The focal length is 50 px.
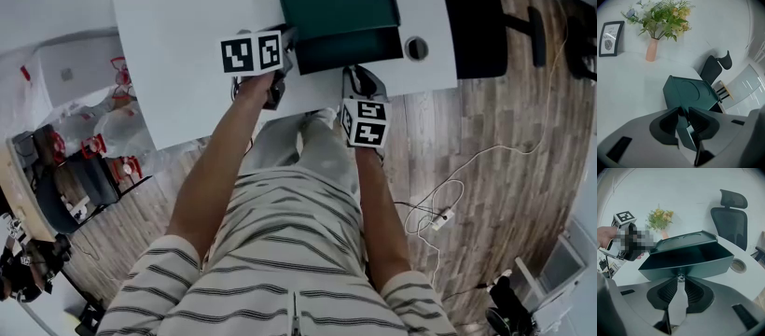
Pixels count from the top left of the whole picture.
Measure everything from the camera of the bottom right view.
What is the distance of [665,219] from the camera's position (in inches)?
13.74

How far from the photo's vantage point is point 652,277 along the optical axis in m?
0.13

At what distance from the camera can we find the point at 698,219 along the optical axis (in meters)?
0.44

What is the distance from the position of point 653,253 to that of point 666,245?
0.181 ft

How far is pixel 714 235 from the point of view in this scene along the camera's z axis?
0.14 metres

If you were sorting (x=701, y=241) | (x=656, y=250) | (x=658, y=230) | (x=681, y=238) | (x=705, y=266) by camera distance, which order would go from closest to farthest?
(x=705, y=266) → (x=701, y=241) → (x=656, y=250) → (x=681, y=238) → (x=658, y=230)

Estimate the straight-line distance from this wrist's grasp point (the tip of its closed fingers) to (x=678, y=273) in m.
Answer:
0.007

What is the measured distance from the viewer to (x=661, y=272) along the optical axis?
4.57 inches

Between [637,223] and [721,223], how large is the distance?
0.95 m

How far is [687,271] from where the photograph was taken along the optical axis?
111 mm

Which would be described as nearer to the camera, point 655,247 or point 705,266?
point 705,266

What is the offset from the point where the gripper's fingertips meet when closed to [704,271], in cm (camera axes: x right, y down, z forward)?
(6.5, -0.6, 0.4)

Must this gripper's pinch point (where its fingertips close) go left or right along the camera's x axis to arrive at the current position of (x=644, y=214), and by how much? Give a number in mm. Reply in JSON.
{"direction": "left", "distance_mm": 408}

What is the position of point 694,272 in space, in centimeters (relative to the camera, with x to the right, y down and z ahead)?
(3.4, 4.9, 11.2)

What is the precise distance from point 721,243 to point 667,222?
0.44m

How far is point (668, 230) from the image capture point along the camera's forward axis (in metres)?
0.52

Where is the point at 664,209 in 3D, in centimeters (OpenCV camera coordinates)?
(-16.4, -42.9, 40.1)

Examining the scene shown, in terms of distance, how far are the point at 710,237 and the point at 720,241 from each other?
0.17m

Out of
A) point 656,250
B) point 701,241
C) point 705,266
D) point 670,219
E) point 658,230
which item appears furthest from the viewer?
point 658,230

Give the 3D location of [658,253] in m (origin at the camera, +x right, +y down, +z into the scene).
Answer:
(-0.079, 0.004, 0.163)

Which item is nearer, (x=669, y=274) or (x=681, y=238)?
(x=669, y=274)

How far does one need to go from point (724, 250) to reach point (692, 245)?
9.9 cm

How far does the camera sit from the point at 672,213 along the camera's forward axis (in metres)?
0.37

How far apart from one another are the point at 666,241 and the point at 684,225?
0.34 metres

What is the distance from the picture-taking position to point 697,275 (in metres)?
0.12

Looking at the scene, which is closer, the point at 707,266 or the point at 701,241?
the point at 707,266
